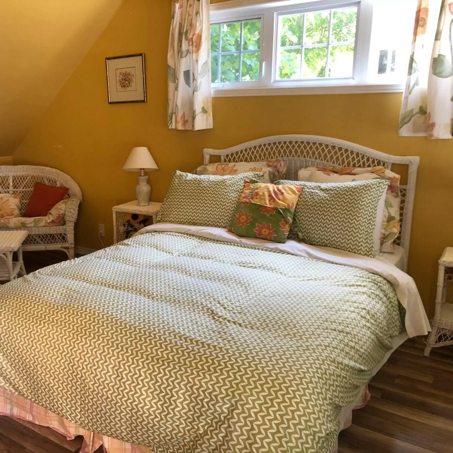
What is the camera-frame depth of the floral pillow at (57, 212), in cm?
383.0
